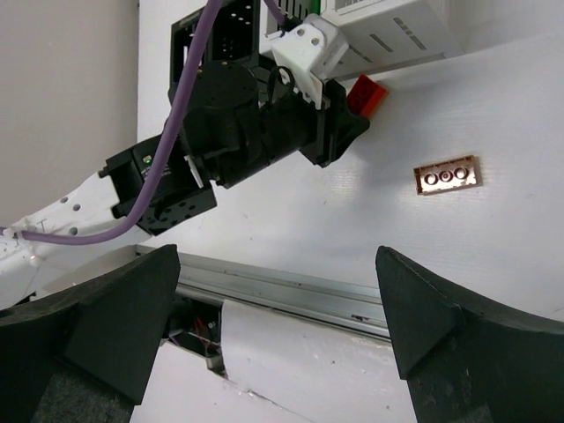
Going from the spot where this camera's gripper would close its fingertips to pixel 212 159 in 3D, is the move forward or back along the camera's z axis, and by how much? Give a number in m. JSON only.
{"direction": "forward", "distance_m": 0.166}

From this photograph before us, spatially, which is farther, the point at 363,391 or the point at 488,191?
the point at 363,391

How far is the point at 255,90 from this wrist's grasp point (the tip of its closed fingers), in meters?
0.17

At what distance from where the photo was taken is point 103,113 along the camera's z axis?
0.83 meters

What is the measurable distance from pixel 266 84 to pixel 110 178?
210 mm

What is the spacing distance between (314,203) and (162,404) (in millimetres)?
623

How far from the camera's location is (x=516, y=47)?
0.34 m

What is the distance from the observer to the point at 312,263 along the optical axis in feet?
1.66

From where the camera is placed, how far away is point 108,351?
0.306ft

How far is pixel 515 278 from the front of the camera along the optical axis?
345mm

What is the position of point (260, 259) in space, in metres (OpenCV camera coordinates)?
(-0.049, 0.084, 0.576)

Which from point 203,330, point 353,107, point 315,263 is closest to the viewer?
point 353,107

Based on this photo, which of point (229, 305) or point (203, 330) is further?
point (203, 330)

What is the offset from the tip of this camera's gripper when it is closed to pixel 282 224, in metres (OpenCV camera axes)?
(-0.006, 0.005, 0.394)

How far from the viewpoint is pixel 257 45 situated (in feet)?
1.29

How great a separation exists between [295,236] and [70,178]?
58.4 cm

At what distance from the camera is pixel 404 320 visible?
113 mm

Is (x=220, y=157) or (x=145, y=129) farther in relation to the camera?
(x=145, y=129)

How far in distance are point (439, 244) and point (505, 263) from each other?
67mm

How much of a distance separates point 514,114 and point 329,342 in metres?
0.36

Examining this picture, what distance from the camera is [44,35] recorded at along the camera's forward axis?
2.445 ft

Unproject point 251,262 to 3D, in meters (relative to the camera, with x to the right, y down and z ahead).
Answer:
(-0.065, 0.090, 0.589)

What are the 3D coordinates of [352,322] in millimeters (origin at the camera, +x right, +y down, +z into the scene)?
(86, 155, 474)

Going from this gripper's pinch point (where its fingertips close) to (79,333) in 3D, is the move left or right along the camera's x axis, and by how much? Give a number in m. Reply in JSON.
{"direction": "left", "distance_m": 0.043}

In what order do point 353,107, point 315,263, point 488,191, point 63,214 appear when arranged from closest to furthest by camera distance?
point 63,214
point 488,191
point 353,107
point 315,263

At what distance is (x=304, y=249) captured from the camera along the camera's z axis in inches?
20.33

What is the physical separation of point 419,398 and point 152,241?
79.0 cm
